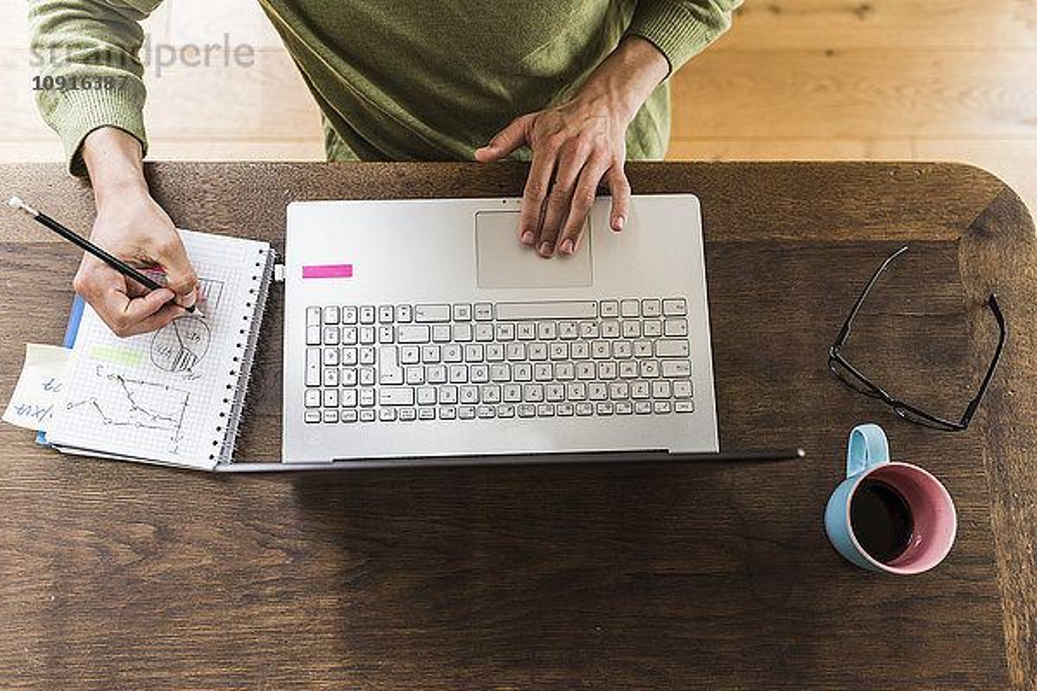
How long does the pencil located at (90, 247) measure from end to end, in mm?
185 millimeters
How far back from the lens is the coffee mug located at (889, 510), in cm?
100.5 centimeters
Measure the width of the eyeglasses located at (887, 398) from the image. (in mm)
140 millimeters
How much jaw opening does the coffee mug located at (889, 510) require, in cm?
10.2 centimeters
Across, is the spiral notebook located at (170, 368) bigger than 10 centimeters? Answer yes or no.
yes
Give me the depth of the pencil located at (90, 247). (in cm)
98.2 centimeters
